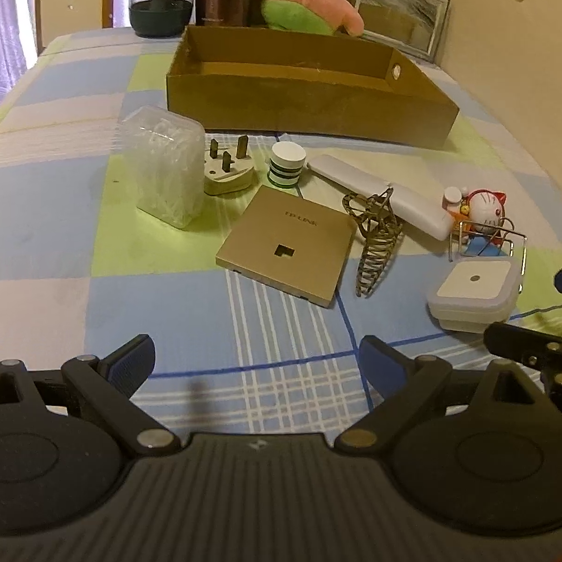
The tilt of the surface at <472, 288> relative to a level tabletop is 48 degrees.
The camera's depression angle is 55 degrees.
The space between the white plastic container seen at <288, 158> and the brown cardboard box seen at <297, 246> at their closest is 2.1 centimetres.
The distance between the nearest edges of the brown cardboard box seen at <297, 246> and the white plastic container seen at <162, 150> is 2.8 centimetres.
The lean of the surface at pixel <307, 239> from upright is 89 degrees.
